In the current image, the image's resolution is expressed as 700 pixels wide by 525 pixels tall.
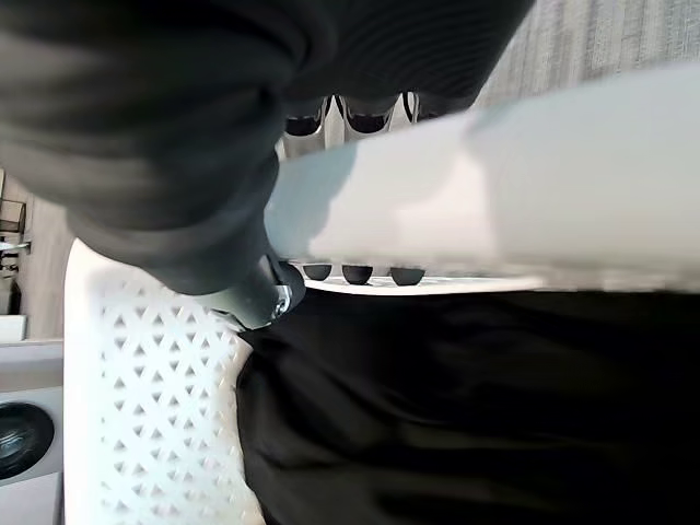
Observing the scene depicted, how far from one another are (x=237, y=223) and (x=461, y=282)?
112 mm

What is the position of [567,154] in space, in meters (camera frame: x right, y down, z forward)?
(0.036, -0.019, 0.054)

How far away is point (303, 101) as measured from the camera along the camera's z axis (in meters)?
0.068

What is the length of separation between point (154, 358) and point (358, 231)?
135 mm

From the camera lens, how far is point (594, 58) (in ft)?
1.833

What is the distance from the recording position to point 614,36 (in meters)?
0.541

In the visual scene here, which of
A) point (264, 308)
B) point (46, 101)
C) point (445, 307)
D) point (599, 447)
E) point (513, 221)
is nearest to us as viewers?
point (46, 101)

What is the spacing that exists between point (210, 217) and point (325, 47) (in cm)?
3.3

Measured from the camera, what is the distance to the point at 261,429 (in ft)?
0.549

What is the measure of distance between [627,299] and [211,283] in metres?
0.149

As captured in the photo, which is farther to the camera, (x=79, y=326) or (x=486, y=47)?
(x=79, y=326)

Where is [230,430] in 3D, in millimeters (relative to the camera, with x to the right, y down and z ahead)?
(-55, 81, 186)

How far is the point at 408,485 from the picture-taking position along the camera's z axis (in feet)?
0.457

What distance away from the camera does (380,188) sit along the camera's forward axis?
2.94 inches

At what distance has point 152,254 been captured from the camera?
6.4 cm

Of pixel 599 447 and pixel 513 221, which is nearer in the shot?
pixel 513 221

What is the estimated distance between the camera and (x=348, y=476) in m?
0.147

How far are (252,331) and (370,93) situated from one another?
14.2 cm

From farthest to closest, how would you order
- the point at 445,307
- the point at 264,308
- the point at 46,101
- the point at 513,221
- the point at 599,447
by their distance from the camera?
the point at 445,307, the point at 599,447, the point at 264,308, the point at 513,221, the point at 46,101

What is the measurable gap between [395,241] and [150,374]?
0.476 ft

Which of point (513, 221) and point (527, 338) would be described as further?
point (527, 338)

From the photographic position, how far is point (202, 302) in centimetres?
8.7

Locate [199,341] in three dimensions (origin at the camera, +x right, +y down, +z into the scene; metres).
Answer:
(-0.071, 0.033, 0.184)
